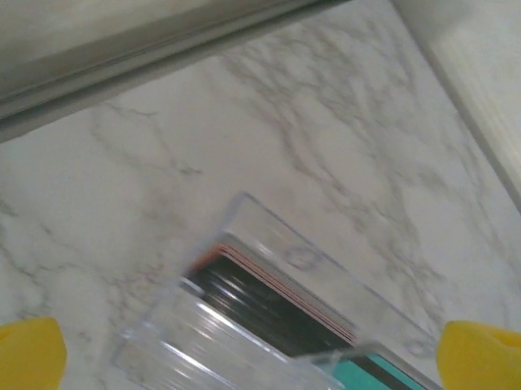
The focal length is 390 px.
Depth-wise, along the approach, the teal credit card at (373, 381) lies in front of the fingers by 0.077m.
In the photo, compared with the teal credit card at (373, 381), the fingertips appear higher.
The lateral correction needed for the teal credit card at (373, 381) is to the right.
